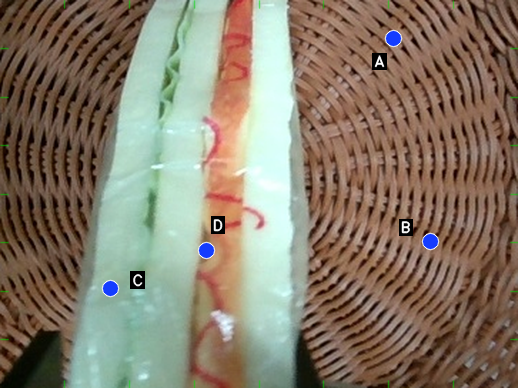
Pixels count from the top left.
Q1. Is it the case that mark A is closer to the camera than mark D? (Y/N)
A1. N

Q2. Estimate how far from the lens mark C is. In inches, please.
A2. 5.3

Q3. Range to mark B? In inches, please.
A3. 8.8

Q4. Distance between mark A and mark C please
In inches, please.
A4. 5.5

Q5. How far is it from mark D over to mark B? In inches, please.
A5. 4.7

